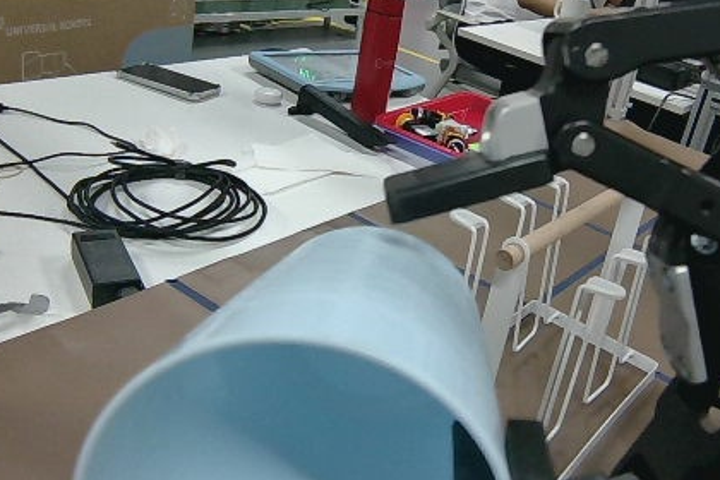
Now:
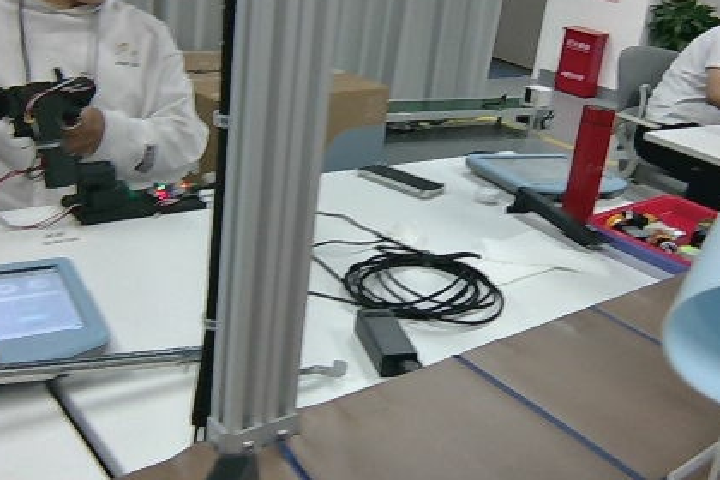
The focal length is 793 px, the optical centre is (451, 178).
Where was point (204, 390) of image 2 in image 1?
out of view
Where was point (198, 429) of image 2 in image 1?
out of view
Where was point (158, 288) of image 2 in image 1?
out of view
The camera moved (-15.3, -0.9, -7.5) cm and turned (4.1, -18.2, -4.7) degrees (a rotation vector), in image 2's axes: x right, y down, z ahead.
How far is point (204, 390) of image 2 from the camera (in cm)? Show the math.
Same point in image 1: out of view, so can't triangulate
Depth by eye: about 57.9 cm
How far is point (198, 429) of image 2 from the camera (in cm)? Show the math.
Same point in image 1: out of view, so can't triangulate
Depth by eye: about 56.7 cm
